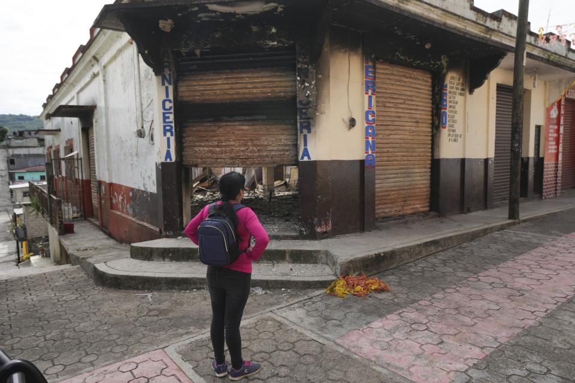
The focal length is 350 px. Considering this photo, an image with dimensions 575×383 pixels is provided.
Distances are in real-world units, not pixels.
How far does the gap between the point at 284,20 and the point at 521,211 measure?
7469mm

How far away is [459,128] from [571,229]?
3.08 m

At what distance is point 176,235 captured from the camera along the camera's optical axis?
19.8ft

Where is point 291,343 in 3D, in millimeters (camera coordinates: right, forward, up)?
(40, 3178, -1366)

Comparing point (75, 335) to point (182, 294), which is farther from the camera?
point (182, 294)

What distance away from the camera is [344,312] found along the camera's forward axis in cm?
381

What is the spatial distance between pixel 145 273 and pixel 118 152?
4.90 m

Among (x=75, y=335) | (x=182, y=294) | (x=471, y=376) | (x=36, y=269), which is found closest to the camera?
(x=471, y=376)

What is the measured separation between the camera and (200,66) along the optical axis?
5789mm

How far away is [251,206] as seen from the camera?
30.2ft

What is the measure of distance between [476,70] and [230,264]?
7.72 metres

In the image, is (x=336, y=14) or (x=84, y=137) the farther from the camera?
(x=84, y=137)

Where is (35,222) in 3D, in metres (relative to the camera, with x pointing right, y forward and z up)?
(-13.54, 18.98, -1.69)

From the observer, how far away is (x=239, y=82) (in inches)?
225

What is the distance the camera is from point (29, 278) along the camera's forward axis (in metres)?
5.95

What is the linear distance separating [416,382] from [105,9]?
572 cm

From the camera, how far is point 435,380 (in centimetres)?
260

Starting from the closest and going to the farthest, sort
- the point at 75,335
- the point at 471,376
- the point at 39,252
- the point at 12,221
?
the point at 471,376, the point at 75,335, the point at 39,252, the point at 12,221

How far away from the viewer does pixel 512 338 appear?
125 inches

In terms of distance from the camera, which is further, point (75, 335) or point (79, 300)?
point (79, 300)

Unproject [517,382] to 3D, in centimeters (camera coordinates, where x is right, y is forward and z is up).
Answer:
(167, 256, -139)

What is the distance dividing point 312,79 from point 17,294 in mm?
5373

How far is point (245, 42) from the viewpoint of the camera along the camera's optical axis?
546 cm
